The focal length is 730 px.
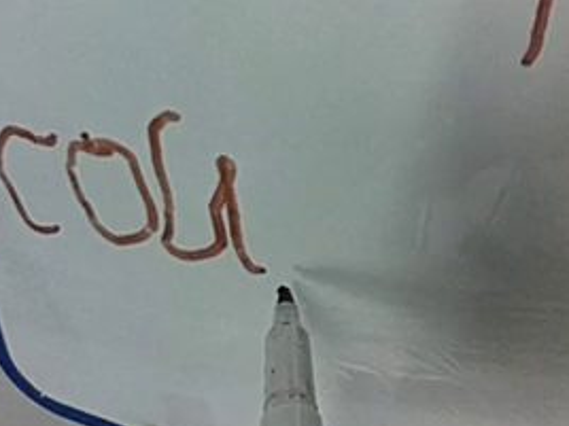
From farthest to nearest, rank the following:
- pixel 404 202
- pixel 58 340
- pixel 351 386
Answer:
pixel 58 340 > pixel 351 386 > pixel 404 202

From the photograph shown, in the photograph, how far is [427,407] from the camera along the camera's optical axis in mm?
159

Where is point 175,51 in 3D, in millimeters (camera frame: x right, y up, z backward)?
(-20, 30, -132)

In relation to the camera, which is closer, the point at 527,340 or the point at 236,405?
the point at 527,340

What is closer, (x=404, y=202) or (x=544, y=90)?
(x=544, y=90)

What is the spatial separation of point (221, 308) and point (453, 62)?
0.258 ft

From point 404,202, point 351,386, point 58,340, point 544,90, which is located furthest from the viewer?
point 58,340

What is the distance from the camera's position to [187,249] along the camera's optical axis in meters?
0.157

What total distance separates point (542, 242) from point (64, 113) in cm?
9.9

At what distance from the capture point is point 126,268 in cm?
16.7

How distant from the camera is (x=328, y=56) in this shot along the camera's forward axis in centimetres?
12.2

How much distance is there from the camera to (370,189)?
0.133 meters

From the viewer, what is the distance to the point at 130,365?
0.613 ft

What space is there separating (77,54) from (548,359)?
0.371 feet

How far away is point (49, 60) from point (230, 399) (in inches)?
3.67

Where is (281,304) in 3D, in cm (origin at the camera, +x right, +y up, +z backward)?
(-0.1, -1.8, -14.0)

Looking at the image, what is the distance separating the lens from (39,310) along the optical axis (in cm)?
18.8

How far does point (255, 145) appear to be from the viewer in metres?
0.136

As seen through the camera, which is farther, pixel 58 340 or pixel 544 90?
pixel 58 340

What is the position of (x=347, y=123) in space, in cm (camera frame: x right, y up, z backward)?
(1.1, 1.6, -12.8)

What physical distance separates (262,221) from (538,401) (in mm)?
71

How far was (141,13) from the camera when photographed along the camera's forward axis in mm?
129

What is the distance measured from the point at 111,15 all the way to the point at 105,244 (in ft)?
0.185
